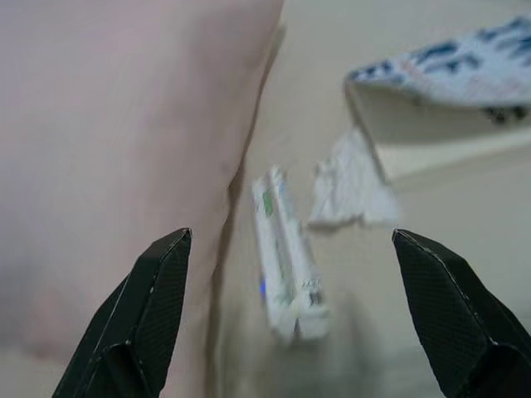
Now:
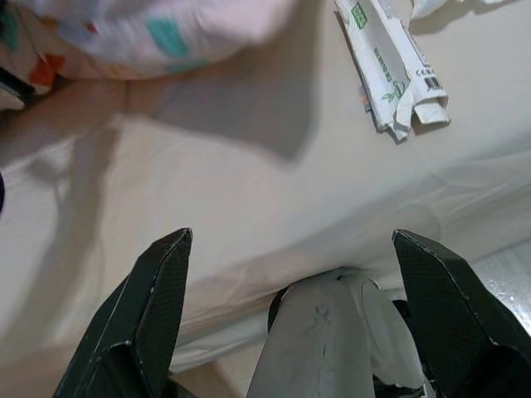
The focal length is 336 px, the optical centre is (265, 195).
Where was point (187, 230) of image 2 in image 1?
on the gripper
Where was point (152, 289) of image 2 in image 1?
on the gripper
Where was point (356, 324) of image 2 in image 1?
out of view
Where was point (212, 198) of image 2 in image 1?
hidden
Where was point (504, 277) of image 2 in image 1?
out of view
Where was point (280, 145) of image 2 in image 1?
hidden
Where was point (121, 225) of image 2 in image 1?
out of view
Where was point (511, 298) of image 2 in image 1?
out of view
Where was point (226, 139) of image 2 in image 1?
hidden
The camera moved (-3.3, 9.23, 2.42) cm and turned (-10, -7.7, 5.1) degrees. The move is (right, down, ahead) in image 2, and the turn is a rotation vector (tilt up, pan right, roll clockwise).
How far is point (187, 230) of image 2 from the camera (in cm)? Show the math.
Match in image 1: it moves with the camera, so can't triangulate
Estimated depth ≈ 11.0 cm
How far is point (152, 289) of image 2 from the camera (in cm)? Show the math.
Match in image 1: it moves with the camera, so can't triangulate
Estimated depth ≈ 7.7 cm
